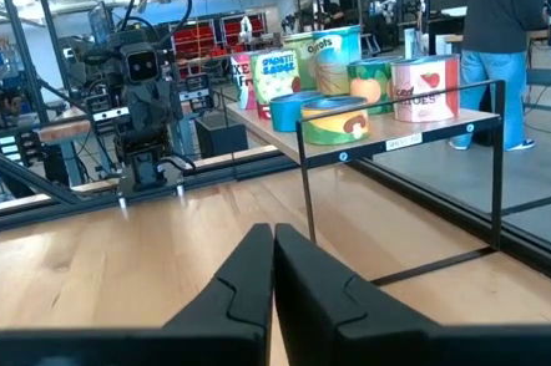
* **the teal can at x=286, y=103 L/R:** right
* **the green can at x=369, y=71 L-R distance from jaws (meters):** 0.140 to the right
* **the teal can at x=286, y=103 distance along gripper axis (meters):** 0.346
